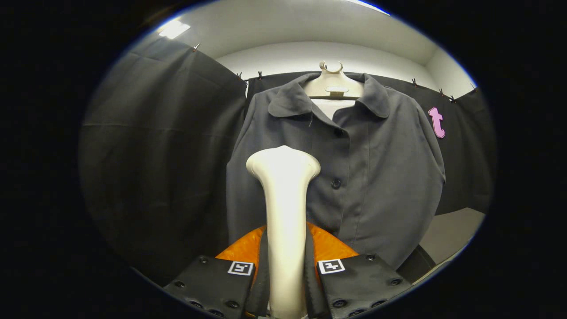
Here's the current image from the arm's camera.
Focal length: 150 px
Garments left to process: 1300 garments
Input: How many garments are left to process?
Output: There are 1300 garments left to process.
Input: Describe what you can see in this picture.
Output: A gripper holds a cream-coloured object with a flared top in front of a dark grey shirt on a hanger, with black curtains and a pink letter t behind.
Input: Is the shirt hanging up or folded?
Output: Hanging up
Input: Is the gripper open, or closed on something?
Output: Closed on something
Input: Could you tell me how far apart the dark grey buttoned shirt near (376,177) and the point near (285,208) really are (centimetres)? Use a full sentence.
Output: The dark grey buttoned shirt near (376,177) and the point near (285,208) sit about 19.0 centimetres from each other.
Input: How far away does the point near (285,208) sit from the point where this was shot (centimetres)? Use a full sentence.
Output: The distance between the lens and the point near (285,208) is 11.6 centimetres.
